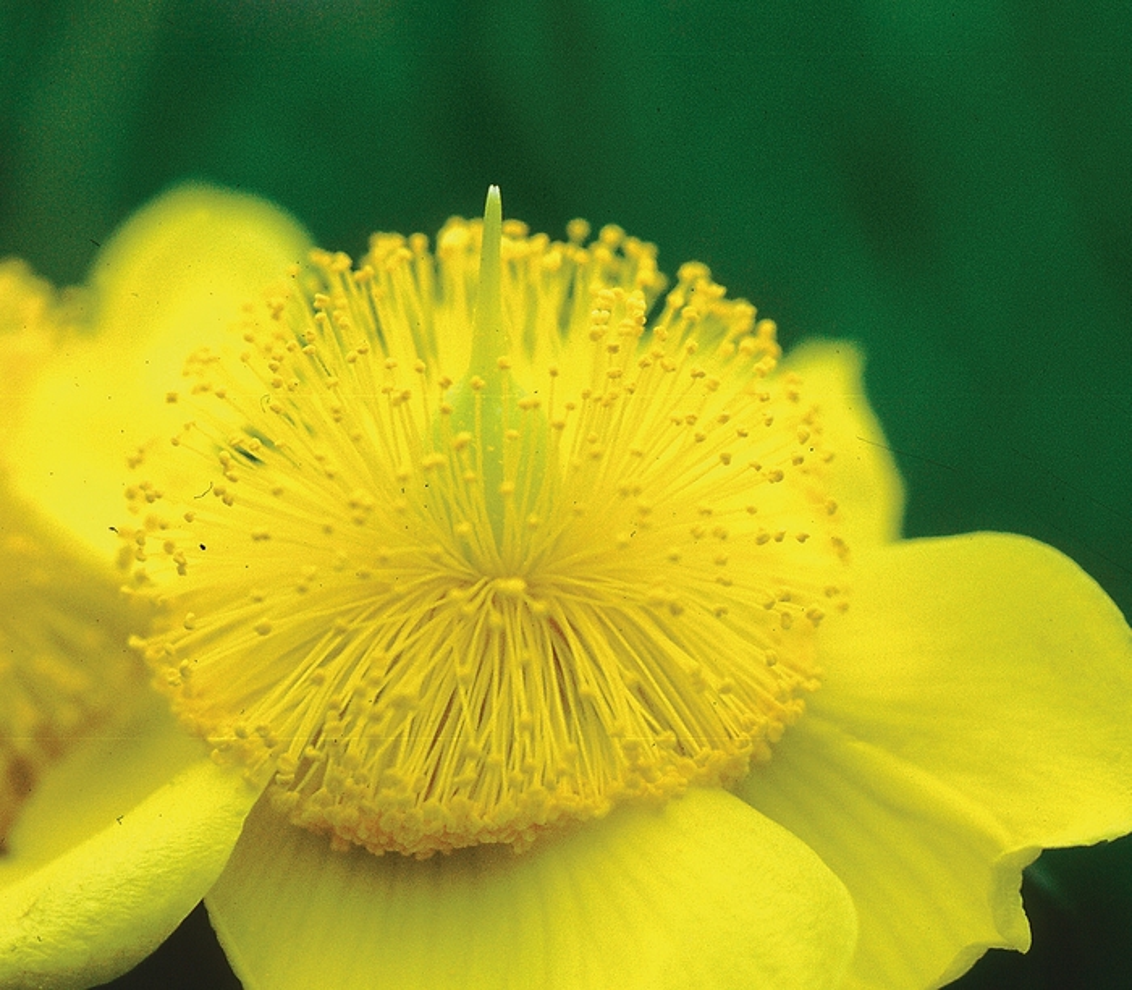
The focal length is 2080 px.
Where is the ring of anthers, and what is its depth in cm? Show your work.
Location: (485, 537)
Opposite edges: (126, 586), (825, 489)
Apparent span = sqrt((825 - 126)**2 + (586 - 489)**2) = 706 px
True span ~ 2.8 cm
Distance from the camera = focal length * true span / apparent span = 2080 * 2.8 / 706 = 8.2 cm
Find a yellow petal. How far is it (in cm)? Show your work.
Location: (141, 346)
Opposite edges: (41, 505), (238, 194)
Apparent span = sqrt((238 - 41)**2 + (505 - 194)**2) = 368 px
True span ~ 1.8 cm
Distance from the camera = focal length * true span / apparent span = 2080 * 1.8 / 368 = 10.2 cm
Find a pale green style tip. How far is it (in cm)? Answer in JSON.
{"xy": [490, 291], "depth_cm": 8.0}
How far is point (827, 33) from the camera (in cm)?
10.1
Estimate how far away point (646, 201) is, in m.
0.111
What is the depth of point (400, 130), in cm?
11.1
